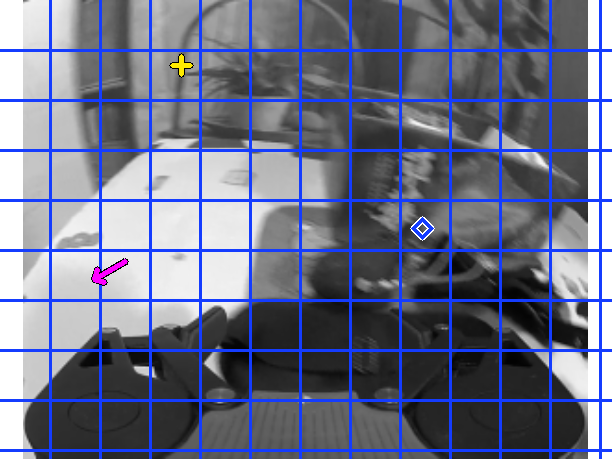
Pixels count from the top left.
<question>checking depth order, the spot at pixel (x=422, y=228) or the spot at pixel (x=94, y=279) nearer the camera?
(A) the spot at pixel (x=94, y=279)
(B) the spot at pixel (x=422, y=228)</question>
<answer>(A) the spot at pixel (x=94, y=279)</answer>
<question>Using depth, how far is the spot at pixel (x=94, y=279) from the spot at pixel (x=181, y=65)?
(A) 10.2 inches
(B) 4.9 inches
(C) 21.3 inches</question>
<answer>(C) 21.3 inches</answer>
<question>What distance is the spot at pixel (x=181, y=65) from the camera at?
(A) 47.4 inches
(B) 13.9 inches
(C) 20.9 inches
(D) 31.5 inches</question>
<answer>(C) 20.9 inches</answer>
